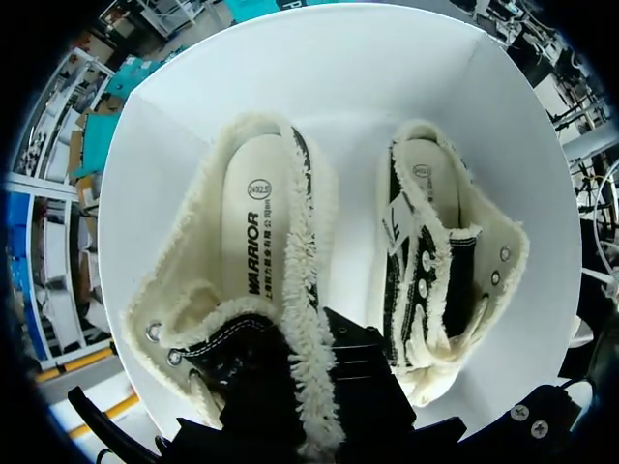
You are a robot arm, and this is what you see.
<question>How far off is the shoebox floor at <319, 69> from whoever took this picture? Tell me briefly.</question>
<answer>12.5 cm from the camera.</answer>
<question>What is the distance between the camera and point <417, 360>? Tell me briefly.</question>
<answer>Point <417, 360> sits about 11.4 cm away.</answer>
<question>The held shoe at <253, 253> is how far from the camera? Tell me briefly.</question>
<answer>The held shoe at <253, 253> sits about 10.9 cm away.</answer>
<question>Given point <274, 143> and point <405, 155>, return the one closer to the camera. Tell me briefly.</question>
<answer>Point <274, 143> is nearer.</answer>
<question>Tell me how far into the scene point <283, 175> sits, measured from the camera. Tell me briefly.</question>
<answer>10.8 cm.</answer>
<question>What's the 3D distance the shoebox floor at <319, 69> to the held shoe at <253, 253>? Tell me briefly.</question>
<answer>roughly 15.2 cm</answer>
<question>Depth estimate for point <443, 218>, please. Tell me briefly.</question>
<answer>I'd say 15.4 cm.</answer>
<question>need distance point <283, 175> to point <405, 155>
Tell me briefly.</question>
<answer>11.1 cm or so.</answer>
